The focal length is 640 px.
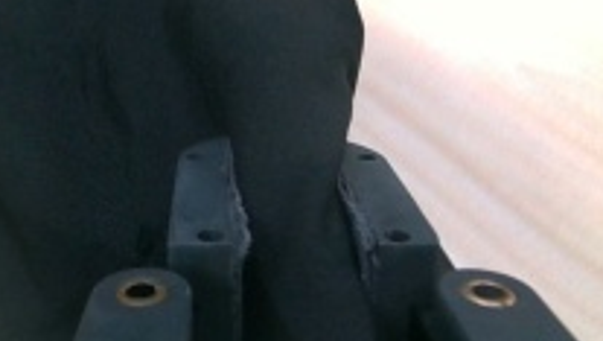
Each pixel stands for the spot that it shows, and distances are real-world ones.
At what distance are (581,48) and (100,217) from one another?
7.62 inches

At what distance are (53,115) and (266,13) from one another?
8.0cm

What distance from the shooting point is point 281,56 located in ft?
0.466

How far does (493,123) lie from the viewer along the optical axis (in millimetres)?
241

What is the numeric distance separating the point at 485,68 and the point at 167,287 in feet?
0.685

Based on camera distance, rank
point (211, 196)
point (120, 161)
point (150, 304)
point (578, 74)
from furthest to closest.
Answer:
point (578, 74), point (120, 161), point (211, 196), point (150, 304)

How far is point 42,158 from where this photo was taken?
18.7 cm

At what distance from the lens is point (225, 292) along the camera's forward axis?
0.266 feet

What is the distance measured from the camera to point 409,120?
0.799 feet

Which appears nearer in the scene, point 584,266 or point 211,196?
point 211,196

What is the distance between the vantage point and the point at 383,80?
25.6 cm

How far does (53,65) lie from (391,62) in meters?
0.132

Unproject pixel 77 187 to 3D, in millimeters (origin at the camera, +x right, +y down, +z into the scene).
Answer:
(-67, 5, 181)

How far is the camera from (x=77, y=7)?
206mm

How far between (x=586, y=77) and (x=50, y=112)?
7.66 inches

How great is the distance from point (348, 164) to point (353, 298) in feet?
0.109

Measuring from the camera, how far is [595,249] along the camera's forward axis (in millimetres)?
212

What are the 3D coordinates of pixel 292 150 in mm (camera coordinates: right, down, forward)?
(-2, -4, 111)

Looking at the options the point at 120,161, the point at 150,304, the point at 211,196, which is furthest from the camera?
the point at 120,161

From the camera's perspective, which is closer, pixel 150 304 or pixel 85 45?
pixel 150 304

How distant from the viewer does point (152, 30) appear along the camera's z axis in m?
0.184

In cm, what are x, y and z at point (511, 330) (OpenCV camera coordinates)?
(2.1, 1.6, 6.9)

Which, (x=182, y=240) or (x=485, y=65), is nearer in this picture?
(x=182, y=240)
